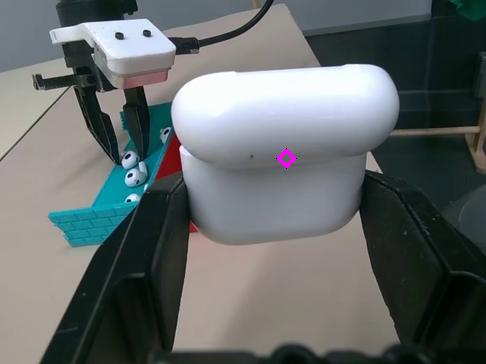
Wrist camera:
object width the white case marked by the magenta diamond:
4.6 cm
